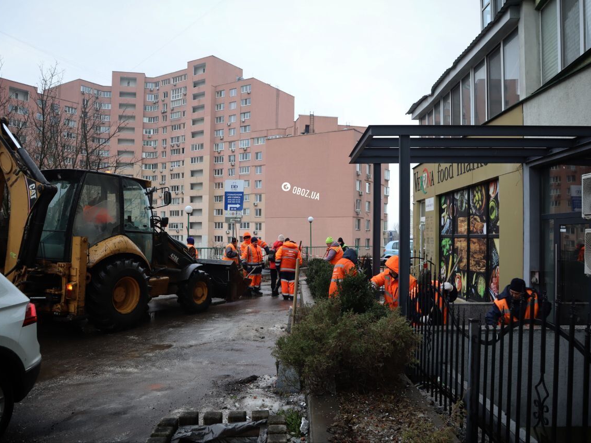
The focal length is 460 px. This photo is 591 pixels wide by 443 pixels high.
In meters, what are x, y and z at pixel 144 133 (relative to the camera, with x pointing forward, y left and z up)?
(78.69, 25.97, 15.13)

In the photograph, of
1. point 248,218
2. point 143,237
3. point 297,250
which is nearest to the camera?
point 143,237

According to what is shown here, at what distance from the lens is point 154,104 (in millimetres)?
78861

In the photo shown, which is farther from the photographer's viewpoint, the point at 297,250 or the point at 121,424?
the point at 297,250

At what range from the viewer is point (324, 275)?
9525 millimetres

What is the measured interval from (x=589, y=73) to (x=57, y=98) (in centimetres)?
1906

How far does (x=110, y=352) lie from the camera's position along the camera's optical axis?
7.16m

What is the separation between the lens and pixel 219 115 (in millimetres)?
71085

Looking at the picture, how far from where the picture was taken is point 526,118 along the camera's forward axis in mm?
8348

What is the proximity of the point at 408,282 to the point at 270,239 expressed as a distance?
4962cm

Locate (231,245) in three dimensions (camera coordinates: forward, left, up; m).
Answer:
(14.91, 2.08, -0.79)

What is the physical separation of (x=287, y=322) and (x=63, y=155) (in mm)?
10556

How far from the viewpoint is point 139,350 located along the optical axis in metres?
7.30

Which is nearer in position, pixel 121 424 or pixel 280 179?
pixel 121 424

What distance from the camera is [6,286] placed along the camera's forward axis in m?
4.13

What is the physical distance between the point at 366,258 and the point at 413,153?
6060 millimetres

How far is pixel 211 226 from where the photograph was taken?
70.3 metres

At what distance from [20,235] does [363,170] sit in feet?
160

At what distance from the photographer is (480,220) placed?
10.8 m

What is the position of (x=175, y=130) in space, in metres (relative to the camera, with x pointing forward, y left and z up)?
(75.49, 19.88, 15.04)

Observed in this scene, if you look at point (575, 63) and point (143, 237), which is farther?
point (143, 237)

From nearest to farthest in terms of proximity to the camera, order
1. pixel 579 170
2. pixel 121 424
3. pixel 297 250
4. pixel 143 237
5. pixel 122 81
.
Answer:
pixel 121 424, pixel 579 170, pixel 143 237, pixel 297 250, pixel 122 81

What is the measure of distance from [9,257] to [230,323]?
425 centimetres
